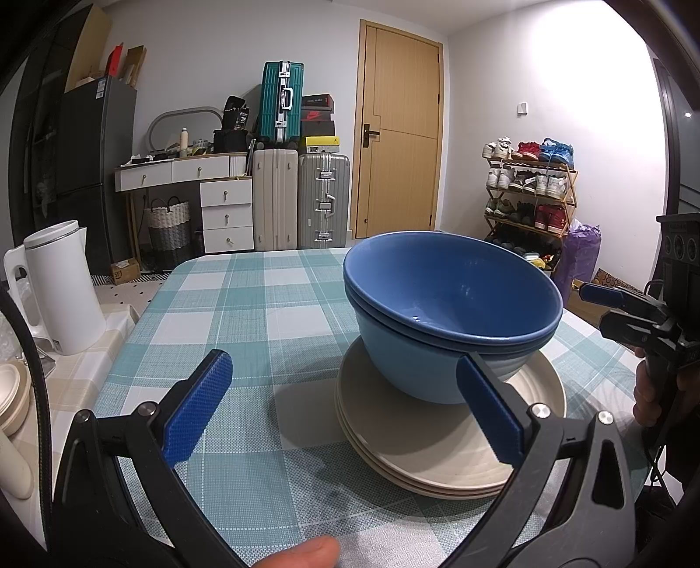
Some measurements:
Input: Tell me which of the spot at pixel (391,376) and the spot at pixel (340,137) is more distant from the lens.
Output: spot at pixel (340,137)
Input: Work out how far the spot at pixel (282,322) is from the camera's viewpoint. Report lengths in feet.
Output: 1.3
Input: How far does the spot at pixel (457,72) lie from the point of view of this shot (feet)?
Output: 8.2
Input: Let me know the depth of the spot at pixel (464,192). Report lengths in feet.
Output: 9.3
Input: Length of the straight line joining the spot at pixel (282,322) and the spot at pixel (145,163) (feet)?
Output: 6.8
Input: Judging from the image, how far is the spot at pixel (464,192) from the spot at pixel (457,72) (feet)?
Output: 5.5
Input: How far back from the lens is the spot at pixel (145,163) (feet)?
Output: 5.1
